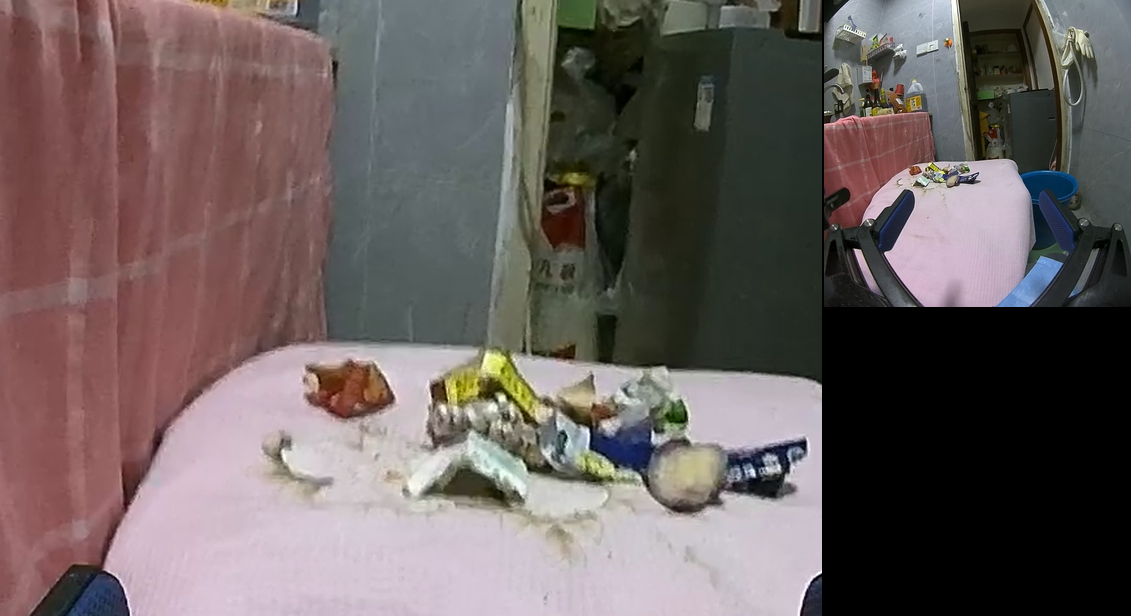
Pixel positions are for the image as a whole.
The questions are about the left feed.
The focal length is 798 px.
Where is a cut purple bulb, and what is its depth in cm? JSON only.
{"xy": [685, 472], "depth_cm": 38.1}
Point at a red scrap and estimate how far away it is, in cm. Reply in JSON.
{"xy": [346, 384], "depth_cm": 46.3}
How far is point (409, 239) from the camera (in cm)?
95.6
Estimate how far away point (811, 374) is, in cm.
139.1
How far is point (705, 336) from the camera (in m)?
1.367
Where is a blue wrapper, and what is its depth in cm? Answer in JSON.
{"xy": [762, 466], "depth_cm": 39.6}
